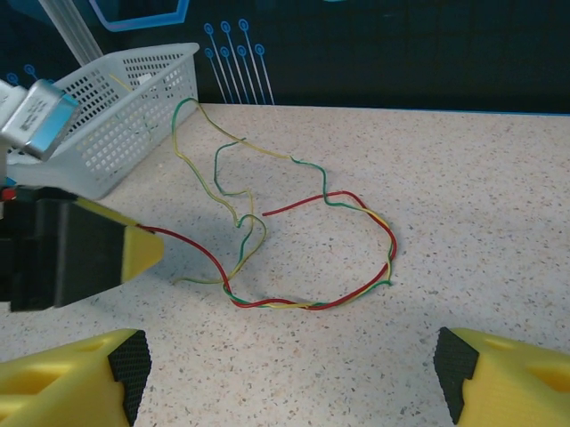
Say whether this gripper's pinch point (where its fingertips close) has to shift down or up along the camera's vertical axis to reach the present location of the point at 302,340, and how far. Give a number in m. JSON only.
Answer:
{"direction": "down", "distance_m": 0.065}

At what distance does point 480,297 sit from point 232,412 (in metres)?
0.209

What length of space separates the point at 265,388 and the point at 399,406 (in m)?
0.096

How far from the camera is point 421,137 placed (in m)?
0.435

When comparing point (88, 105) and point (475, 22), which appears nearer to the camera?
point (475, 22)

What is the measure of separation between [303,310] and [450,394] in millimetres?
218

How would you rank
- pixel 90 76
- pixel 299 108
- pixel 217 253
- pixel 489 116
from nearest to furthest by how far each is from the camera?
1. pixel 217 253
2. pixel 489 116
3. pixel 299 108
4. pixel 90 76

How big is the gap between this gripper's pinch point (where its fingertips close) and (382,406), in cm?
18.1

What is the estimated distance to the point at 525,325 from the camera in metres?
0.250

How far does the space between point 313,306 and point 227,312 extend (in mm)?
80

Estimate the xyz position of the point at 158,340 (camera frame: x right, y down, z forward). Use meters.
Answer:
(-0.116, 0.111, 0.313)

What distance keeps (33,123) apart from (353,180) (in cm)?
30.7

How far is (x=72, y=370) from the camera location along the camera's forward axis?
0.069 m

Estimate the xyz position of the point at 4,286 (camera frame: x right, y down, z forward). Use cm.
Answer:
(-14.8, 3.7, 18.1)

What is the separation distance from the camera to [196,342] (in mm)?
303

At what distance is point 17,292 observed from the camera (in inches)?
7.15

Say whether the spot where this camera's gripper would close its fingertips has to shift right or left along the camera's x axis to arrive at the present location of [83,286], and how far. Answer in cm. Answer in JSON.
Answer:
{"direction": "left", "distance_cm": 11.6}

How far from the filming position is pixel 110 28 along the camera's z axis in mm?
688

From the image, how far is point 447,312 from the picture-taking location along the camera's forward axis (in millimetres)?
269

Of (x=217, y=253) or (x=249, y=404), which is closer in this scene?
(x=249, y=404)

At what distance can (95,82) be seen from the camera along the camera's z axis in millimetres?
685

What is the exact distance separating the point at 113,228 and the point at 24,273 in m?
0.049

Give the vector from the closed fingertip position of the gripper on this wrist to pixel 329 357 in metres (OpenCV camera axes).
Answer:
(0.032, 0.073, 0.174)

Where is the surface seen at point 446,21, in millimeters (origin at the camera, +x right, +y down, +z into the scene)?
(193, -235, 415)

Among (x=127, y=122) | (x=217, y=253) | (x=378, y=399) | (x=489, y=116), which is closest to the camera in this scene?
(x=378, y=399)

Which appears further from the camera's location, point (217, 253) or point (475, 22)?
point (475, 22)

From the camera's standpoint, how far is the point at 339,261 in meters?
0.329
